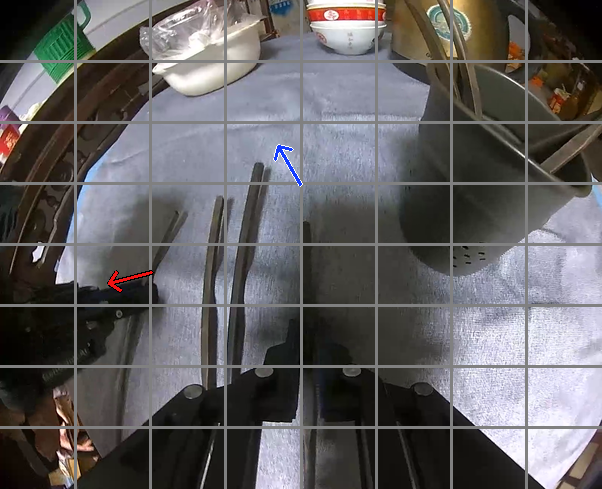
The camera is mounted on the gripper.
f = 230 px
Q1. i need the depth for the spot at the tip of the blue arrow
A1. From the viewpoint of this photo, the spot at the tip of the blue arrow is 17.7 centimeters away.

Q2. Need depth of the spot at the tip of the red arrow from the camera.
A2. In this image, the depth of the spot at the tip of the red arrow is roughly 16.6 centimeters.

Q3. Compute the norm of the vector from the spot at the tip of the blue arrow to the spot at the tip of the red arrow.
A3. The direct distance between the spot at the tip of the blue arrow and the spot at the tip of the red arrow works out to 20.7 centimeters.

